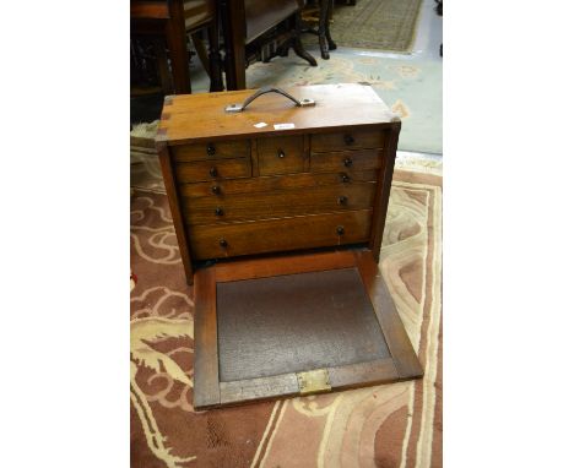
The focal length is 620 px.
Distance (the dark panel insert at pixel [296, 324], the bank of drawers at pixel [279, 191])	24.9 cm
real length of the bank of drawers	37.2 cm
the dark panel insert tip-to-tip length	28.7 cm
distant one of the wooden tool cabinet, the brass plate	the wooden tool cabinet
the brass plate est. width	4.9 cm
lens-to-dark panel insert distance	111.4 cm
physical length of the drawer front at pixel [275, 184]	36.6 cm
